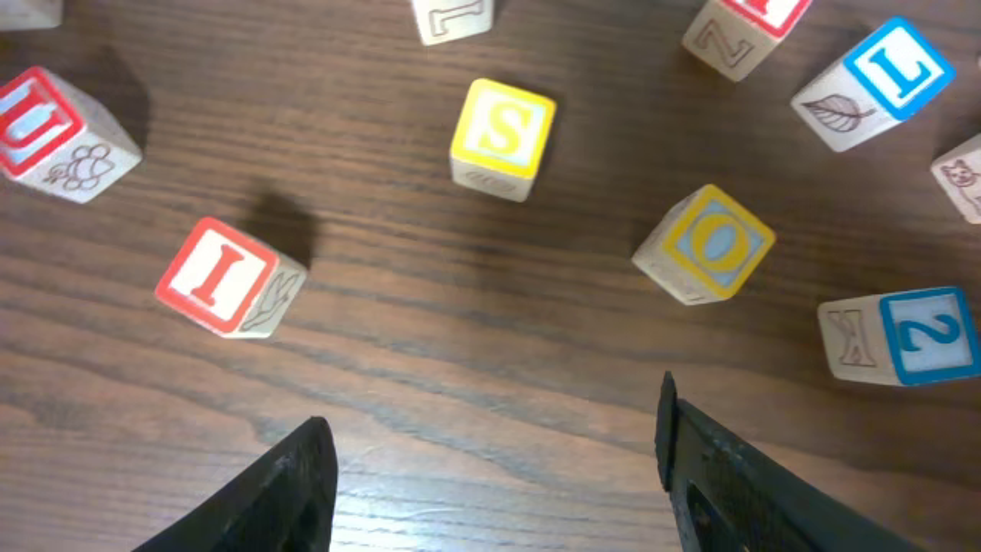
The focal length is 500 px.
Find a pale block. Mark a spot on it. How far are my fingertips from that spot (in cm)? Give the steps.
Where the fingertips would meet: at (484, 456), depth ~ 9.5 cm
Pale block: at (230, 284), depth ~ 15.9 cm
Forward = object depth - fingertip depth = 15.9 - 9.5 = 6.4 cm
Right of the fingertips ~ -8.1 cm
Down from the fingertips ~ -3.1 cm
Straight-line distance = sqrt(forward**2 + right**2 + down**2) = sqrt(6.4**2 + (-8.1)**2 + (-3.1)**2) = 10.8 cm
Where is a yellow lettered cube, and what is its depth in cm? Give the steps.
Location: (506, 120)
Edges: (457, 127), (542, 153)
Apparent span = sqrt((542 - 457)**2 + (153 - 127)**2) = 89 px
True span ~ 3.0 cm
Depth = focal length * true span / apparent span = 500 * 3.0 / 89 = 16.9 cm
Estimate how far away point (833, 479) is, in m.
0.184
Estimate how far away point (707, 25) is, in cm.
18.8
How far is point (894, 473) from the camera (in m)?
0.184
